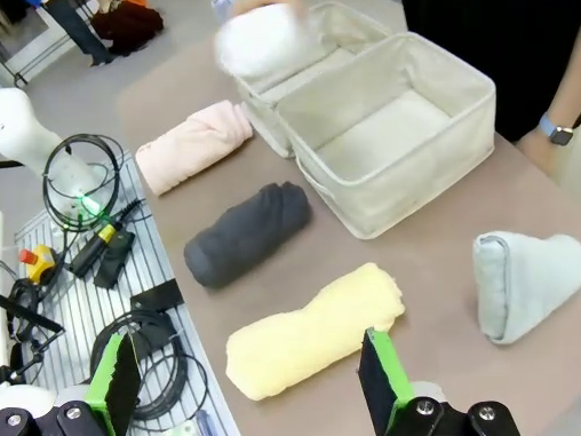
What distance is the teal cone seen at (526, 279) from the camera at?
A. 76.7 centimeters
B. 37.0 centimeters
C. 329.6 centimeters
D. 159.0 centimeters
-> B
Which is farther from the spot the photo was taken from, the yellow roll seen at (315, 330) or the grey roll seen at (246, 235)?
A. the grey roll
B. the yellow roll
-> A
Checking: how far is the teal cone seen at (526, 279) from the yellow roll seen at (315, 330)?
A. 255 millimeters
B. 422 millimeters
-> A
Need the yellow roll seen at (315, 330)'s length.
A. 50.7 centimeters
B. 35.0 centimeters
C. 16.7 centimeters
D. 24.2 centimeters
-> D
